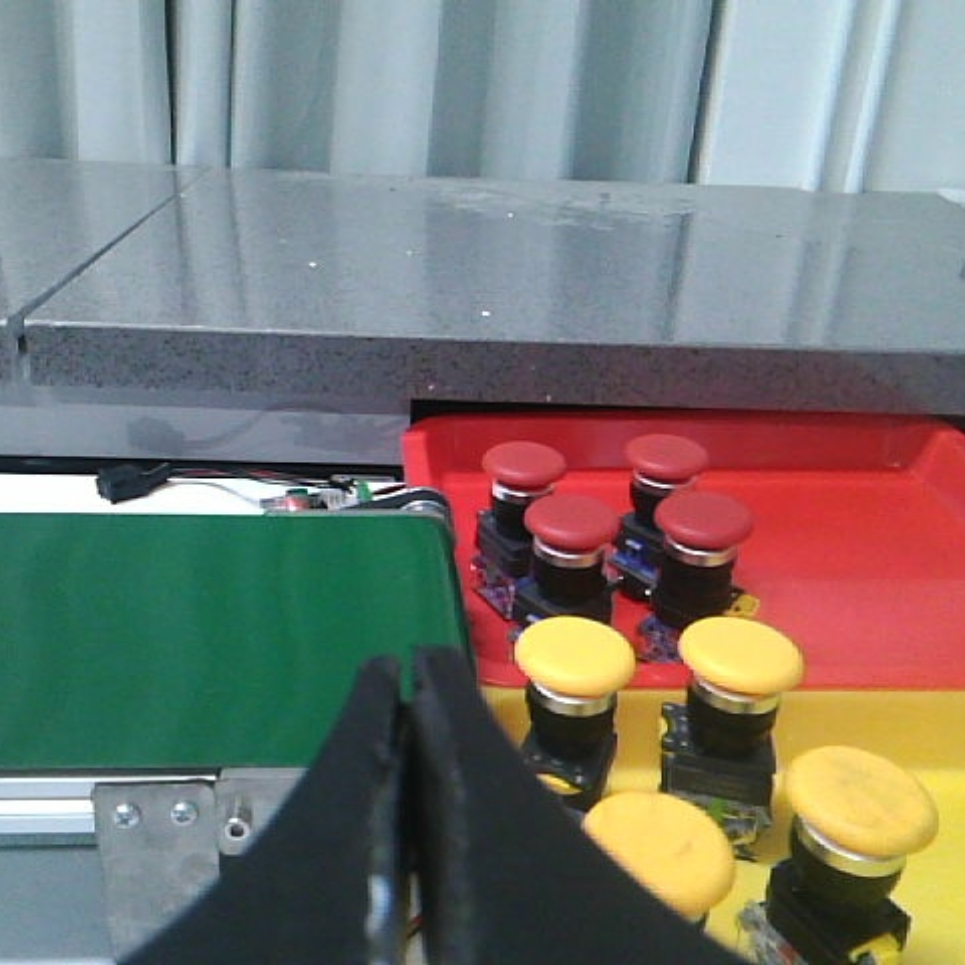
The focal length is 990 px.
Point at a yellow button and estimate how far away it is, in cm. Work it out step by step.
Pixel: (573, 654)
Opposite edges: (515, 656), (634, 656)
Size in pixels = 634 - 515 = 119 px
True size: about 3.7 cm
Depth = focal length * true size / size in pixels = 990 * 3.7 / 119 = 30.8 cm
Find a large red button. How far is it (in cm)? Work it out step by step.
Pixel: (702, 521)
Opposite edges: (656, 520), (752, 520)
Size in pixels = 752 - 656 = 96 px
True size: about 3.7 cm
Depth = focal length * true size / size in pixels = 990 * 3.7 / 96 = 38.2 cm
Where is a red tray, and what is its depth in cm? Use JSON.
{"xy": [895, 553], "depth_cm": 52.4}
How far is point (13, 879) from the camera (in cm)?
28.8
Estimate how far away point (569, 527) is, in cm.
39.0
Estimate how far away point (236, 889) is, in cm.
6.9
